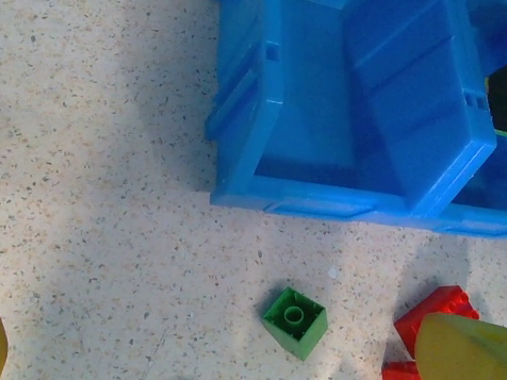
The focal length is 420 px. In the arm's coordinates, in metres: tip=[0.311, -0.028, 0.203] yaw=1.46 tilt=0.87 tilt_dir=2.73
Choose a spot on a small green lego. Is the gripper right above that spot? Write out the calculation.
Small green lego: pixel (294, 320)
Where the gripper would land: (110, 332)
Error right in the picture ≈ 0.126 m
Error up in the picture ≈ 0.008 m
Picture right, in the arm's axes = (cos(yaw), sin(yaw)) = (cos(1.46), sin(1.46)) = (0.111, 0.994)
Picture up, in the arm's axes = (-sin(yaw), cos(yaw)) = (-0.994, 0.111)
Move = error right × picture right + error up × picture up = 0.126 × (0.111, 0.994) + 0.008 × (-0.994, 0.111) = (0.006, 0.126) m
New position = tip + move = (0.311, -0.028) + (0.006, 0.126) = (0.317, 0.098) m
Distance to move = √(0.006² + 0.126²) = 0.126 m
Lined up (within 0.02 m)? 0.126 ≥ 0.02, so no
